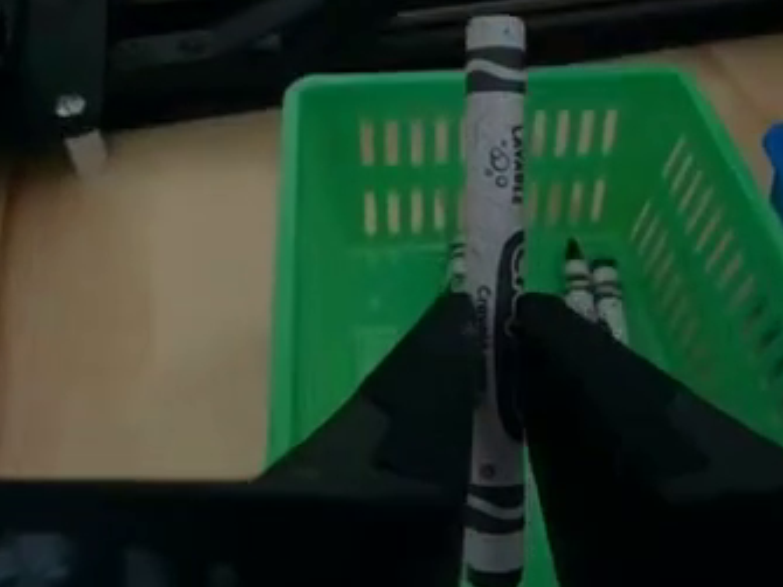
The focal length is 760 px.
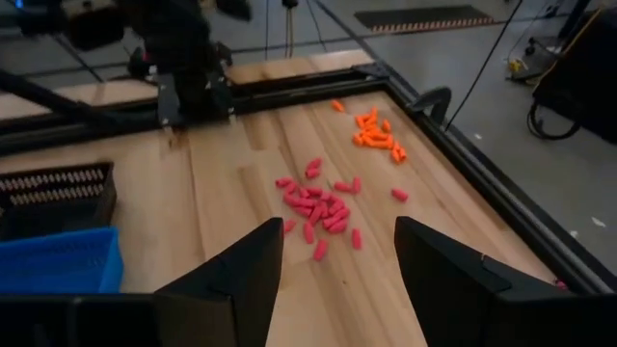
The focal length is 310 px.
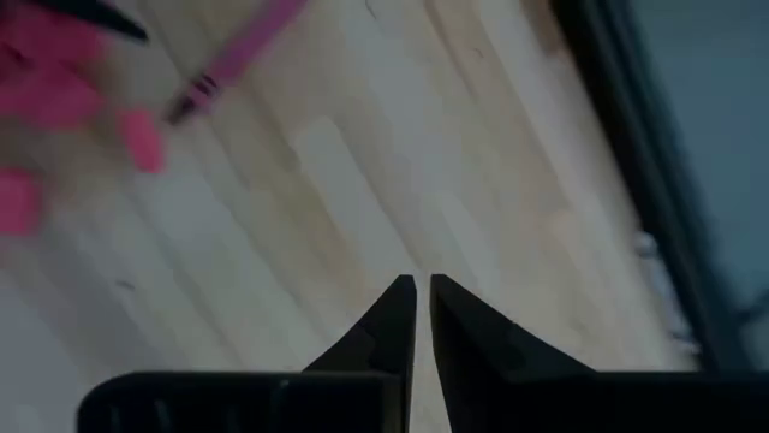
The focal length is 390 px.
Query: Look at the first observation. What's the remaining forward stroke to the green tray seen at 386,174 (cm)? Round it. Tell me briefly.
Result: Looks like 11 centimeters.
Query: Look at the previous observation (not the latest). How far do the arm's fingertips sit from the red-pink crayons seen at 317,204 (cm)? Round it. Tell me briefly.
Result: 31 centimeters in a straight line.
